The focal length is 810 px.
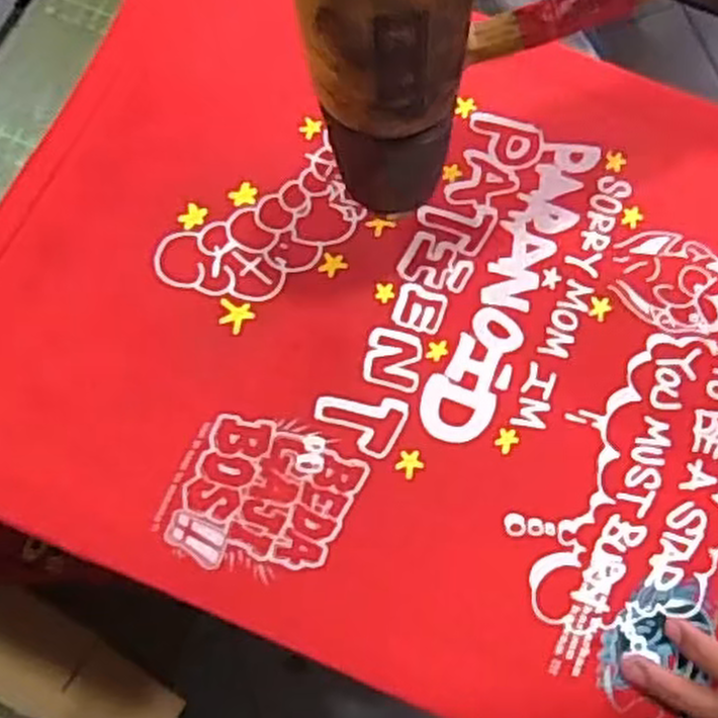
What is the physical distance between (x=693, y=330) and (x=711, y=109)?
5.84 inches

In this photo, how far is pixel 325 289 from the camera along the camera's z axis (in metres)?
0.488

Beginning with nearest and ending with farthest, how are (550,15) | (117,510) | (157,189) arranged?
(550,15)
(117,510)
(157,189)

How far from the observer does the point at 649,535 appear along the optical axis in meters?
0.431

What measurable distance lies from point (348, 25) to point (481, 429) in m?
0.231

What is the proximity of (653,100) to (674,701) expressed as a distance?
0.359 m

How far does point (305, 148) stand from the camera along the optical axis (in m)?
0.514

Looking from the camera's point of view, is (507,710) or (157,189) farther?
(157,189)

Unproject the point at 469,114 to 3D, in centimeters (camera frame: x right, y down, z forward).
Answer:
(7.2, -15.4, 51.1)

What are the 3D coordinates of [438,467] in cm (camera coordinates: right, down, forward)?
(4.7, 6.1, 45.3)

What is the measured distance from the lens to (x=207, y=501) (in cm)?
45.7

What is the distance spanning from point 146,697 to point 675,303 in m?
0.851

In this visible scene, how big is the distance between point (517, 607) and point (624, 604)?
5.8 centimetres

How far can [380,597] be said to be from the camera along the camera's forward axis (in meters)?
0.437

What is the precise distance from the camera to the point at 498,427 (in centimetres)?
45.7

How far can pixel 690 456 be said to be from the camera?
441mm

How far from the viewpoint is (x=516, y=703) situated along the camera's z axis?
1.356ft

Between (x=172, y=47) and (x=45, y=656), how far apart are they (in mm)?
825

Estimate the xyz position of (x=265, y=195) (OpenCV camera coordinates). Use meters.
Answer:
(-0.054, -0.099, 0.508)

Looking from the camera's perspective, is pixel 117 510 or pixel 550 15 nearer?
pixel 550 15

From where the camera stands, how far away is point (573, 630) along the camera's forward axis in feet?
1.382

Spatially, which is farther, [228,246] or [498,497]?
[228,246]

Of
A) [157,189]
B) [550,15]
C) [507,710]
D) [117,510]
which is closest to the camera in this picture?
[550,15]
